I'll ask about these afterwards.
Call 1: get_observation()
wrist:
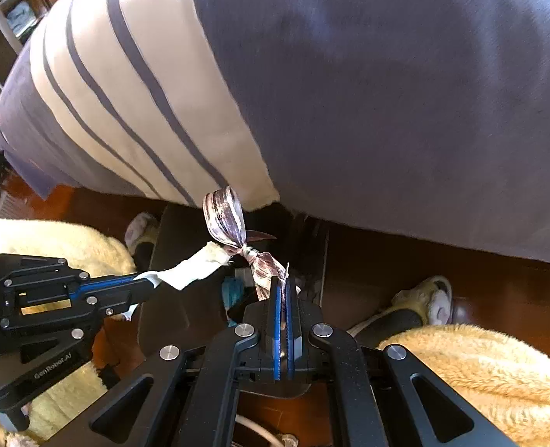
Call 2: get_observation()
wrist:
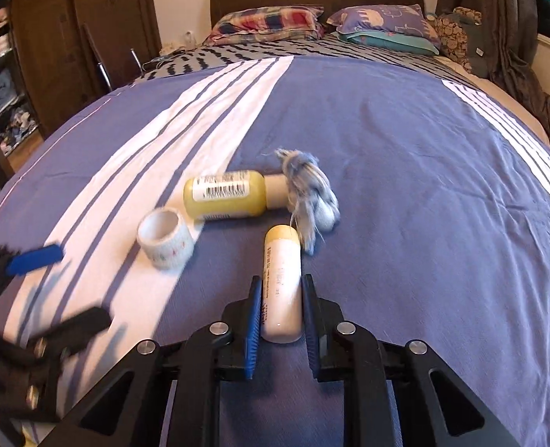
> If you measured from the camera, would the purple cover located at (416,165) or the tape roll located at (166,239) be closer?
The tape roll
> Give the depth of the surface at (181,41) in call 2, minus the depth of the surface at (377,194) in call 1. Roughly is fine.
124 centimetres
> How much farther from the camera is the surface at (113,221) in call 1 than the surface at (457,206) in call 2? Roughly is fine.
39 centimetres
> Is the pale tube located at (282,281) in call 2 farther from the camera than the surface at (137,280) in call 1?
No
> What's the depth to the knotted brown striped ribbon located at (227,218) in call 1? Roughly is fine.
Approximately 14 centimetres
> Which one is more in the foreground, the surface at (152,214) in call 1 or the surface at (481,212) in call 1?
The surface at (481,212) in call 1
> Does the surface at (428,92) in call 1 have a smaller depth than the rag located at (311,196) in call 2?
Yes
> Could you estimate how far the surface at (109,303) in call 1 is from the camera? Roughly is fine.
Approximately 11 centimetres
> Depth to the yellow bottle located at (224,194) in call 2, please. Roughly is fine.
Approximately 15 centimetres
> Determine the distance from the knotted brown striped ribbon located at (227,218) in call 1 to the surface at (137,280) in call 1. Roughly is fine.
Approximately 7 centimetres
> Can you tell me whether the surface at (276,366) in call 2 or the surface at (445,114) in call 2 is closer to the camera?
The surface at (276,366) in call 2
